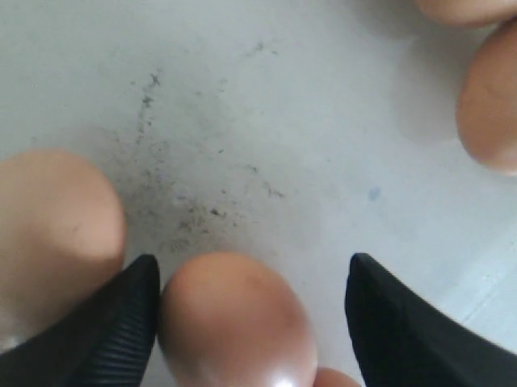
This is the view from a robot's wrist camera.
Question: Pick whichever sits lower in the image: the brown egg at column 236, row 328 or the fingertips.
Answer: The brown egg at column 236, row 328.

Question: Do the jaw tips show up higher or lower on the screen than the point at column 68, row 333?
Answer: Higher.

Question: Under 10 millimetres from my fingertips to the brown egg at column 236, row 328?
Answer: No.

